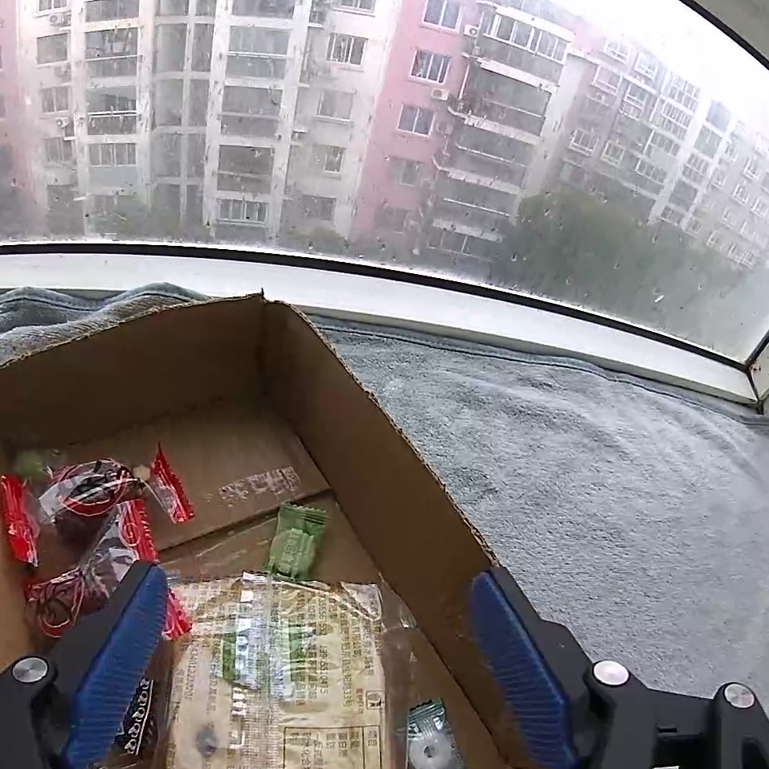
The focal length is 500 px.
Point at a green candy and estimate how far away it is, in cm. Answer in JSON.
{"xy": [297, 541], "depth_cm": 22.0}
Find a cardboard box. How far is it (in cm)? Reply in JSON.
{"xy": [394, 449], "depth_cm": 20.0}
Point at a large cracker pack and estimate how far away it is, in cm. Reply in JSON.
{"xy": [281, 730], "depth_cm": 13.7}
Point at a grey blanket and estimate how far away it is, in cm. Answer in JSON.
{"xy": [635, 497], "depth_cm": 27.6}
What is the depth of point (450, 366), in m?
0.325
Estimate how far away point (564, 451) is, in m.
0.291
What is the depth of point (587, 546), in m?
0.248
